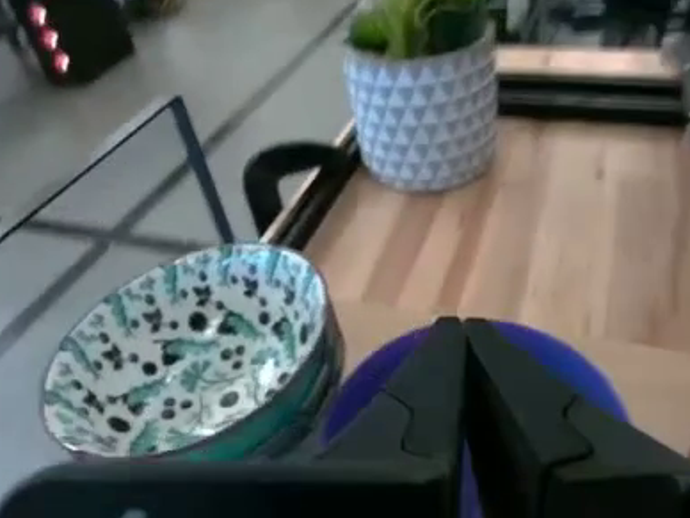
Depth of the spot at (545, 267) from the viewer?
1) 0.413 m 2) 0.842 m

1) 0.413 m

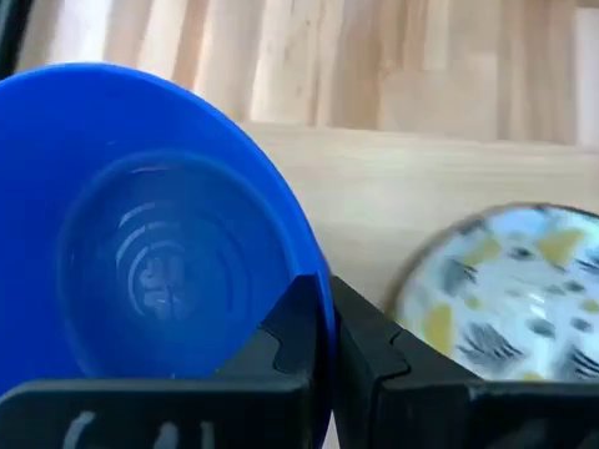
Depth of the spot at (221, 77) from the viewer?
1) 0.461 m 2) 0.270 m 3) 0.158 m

2) 0.270 m

